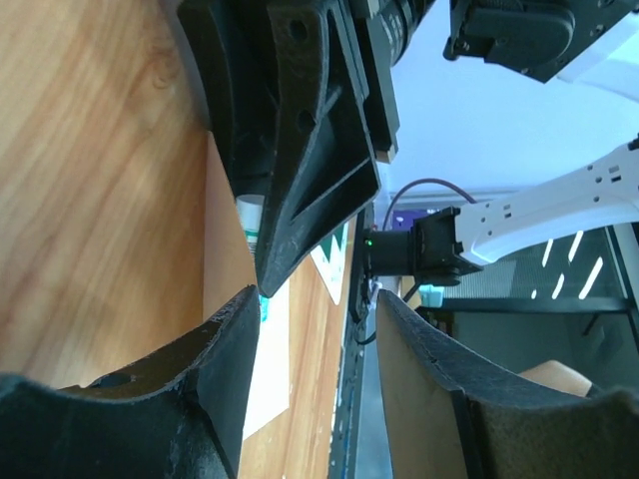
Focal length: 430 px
Input: Is pixel (497, 319) farther from the camera than pixel (169, 219), or is it the other way around?
Output: pixel (497, 319)
Input: Is pixel (135, 49) farther from the camera than pixel (502, 229), or is it the other way around?
Output: pixel (502, 229)
Input: distance camera pixel (283, 250)
Use centimeters. Digits only.
Output: 19.4
Input: What distance separates pixel (369, 141) from the camera in centimeters? Digits only.
Output: 20.1
Input: Calculate the distance from pixel (497, 319) to pixel (263, 37). Use centimeters. Digits only.
Output: 496.6
